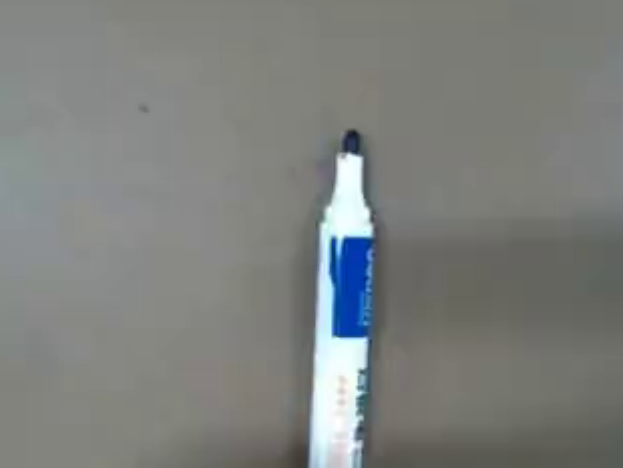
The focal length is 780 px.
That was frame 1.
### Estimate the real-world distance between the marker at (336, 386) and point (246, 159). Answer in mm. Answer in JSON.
{"estimate_mm": 70}

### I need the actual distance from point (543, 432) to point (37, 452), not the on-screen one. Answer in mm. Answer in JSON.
{"estimate_mm": 150}

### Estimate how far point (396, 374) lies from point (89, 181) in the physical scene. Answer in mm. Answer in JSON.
{"estimate_mm": 107}

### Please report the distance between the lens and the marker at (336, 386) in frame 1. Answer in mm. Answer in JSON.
{"estimate_mm": 218}

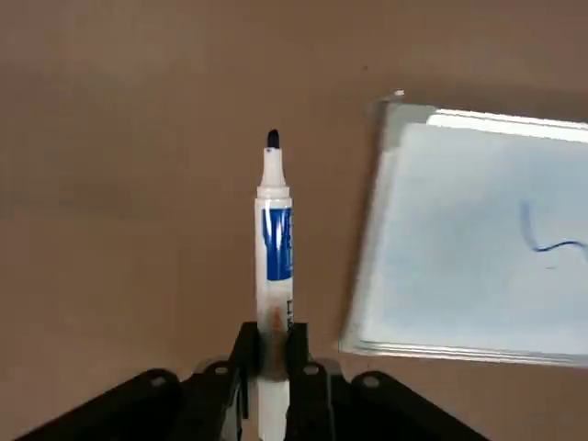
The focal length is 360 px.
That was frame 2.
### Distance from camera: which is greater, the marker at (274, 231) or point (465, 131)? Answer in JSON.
{"estimate": "point (465, 131)"}

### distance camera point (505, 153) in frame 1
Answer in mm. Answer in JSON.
{"estimate_mm": 226}

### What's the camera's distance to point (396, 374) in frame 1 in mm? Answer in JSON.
{"estimate_mm": 227}

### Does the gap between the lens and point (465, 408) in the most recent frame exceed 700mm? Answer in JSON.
{"estimate": false}

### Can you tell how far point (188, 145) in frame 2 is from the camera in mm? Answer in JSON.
{"estimate_mm": 354}

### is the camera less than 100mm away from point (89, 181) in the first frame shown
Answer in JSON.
{"estimate": false}

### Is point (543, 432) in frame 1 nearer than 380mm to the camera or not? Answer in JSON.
{"estimate": true}

